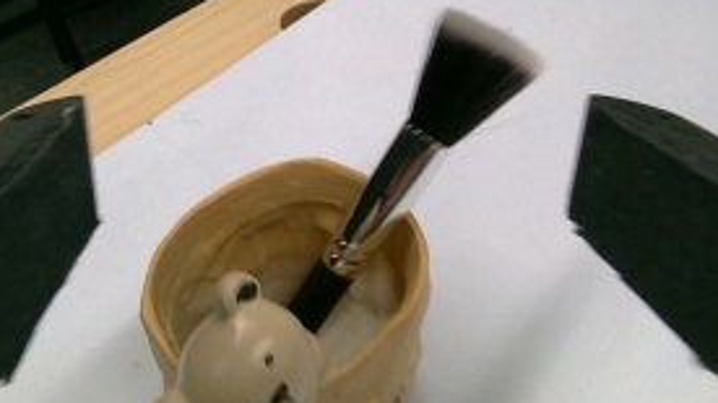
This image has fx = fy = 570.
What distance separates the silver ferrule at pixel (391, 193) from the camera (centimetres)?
15.1
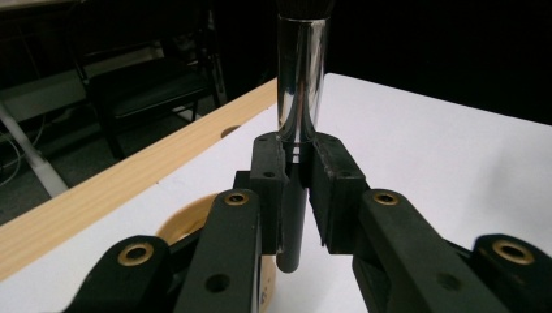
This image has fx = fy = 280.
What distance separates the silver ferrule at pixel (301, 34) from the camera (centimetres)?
7.6
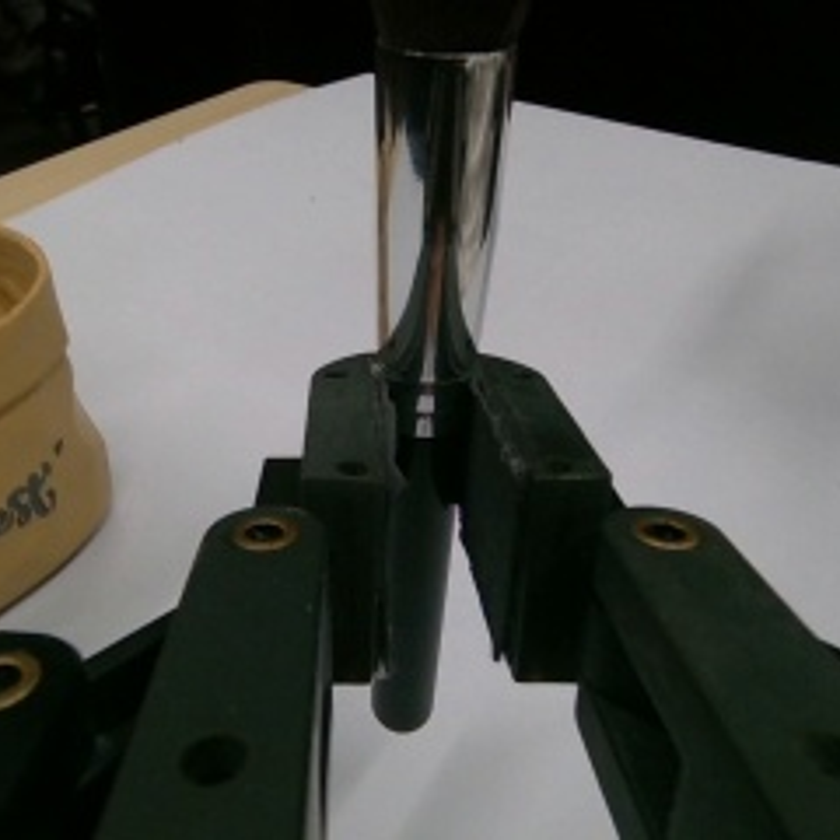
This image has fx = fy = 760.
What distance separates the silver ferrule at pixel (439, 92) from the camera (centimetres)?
7.4
